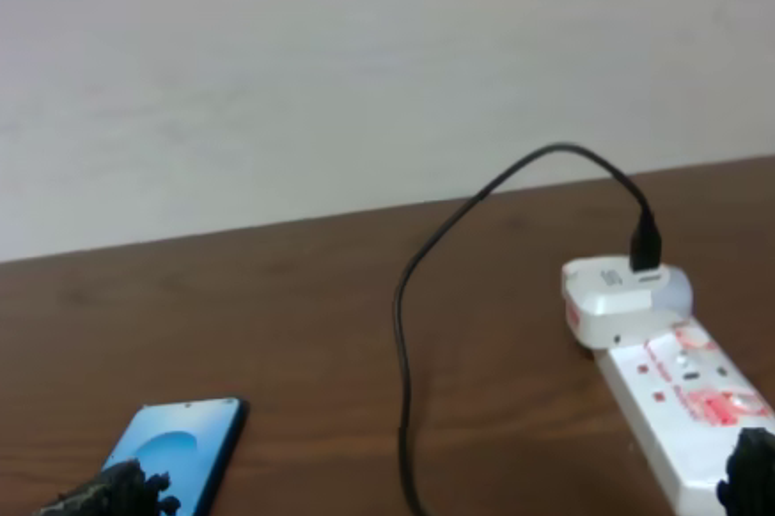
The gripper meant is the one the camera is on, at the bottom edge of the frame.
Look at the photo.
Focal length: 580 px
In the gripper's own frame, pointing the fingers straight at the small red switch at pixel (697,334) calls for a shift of 6.4 inches right and 3.6 inches down.
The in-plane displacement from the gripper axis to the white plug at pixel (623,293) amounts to 4.5 inches right and 2.6 inches down.
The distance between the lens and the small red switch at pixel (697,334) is 13.2 inches.
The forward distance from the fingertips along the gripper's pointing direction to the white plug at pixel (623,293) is 8.9 inches.
